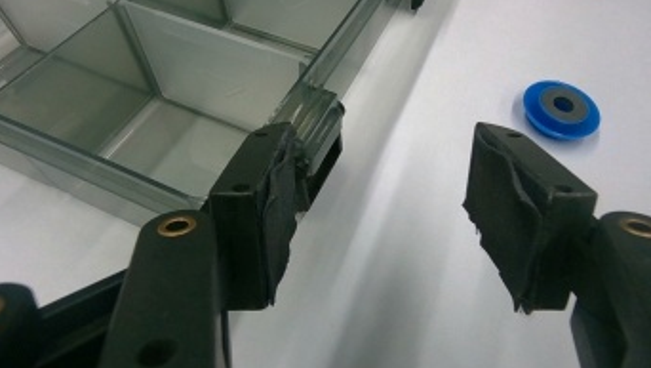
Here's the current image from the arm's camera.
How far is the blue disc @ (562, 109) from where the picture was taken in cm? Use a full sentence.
Seen from the camera, the blue disc @ (562, 109) lies at a depth of 15.4 cm.

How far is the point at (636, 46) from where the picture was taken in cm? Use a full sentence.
Seen from the camera, the point at (636, 46) lies at a depth of 18.2 cm.

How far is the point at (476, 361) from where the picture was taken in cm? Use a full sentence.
Seen from the camera, the point at (476, 361) lies at a depth of 10.7 cm.

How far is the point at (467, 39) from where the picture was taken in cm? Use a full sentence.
Seen from the camera, the point at (467, 39) lies at a depth of 18.2 cm.

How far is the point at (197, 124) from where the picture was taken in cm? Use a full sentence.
Seen from the camera, the point at (197, 124) lies at a depth of 14.9 cm.

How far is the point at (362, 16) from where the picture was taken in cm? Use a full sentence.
Seen from the camera, the point at (362, 16) lies at a depth of 12.8 cm.

